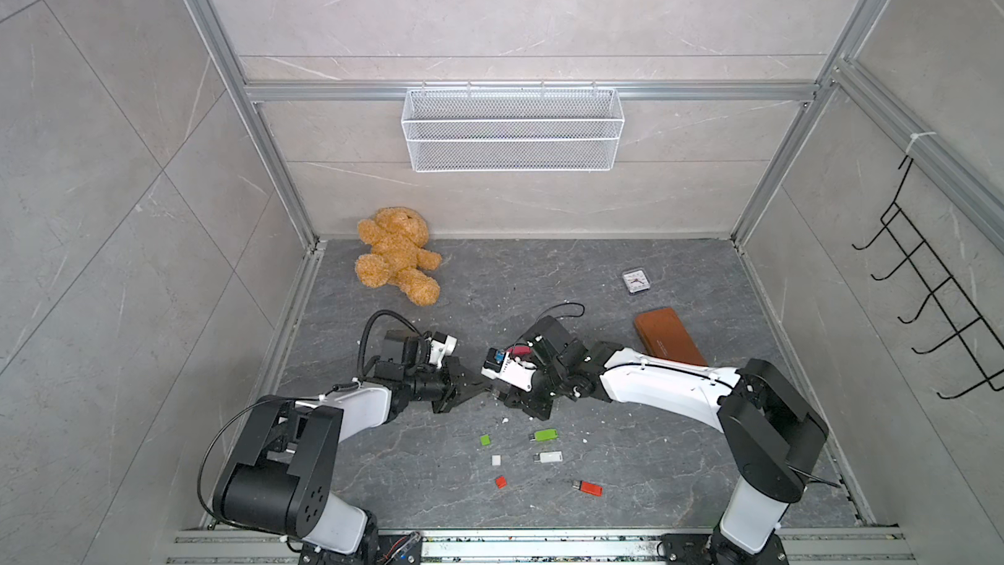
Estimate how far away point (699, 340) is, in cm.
102.9
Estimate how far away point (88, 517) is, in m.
0.62
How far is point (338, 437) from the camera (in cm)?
48.8
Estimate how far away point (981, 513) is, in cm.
64.7
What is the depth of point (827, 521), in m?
0.79
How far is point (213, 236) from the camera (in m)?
0.86
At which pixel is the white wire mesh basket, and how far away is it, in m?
(436, 137), 0.954 m
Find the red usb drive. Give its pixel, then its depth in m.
(591, 489), 0.821 m
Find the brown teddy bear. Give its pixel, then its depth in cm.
(397, 236), 111.3 cm
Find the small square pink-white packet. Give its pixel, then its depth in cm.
(636, 280), 111.2 cm
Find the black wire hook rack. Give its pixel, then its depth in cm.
(998, 370), 59.2 cm
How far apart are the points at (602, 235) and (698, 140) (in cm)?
34.1
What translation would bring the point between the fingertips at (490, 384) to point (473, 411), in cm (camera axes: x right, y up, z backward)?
-3.6, -6.7, -5.2
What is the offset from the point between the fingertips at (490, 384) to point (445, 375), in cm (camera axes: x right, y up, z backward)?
-7.9, 3.1, 5.9
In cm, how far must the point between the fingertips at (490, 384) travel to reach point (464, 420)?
10.4
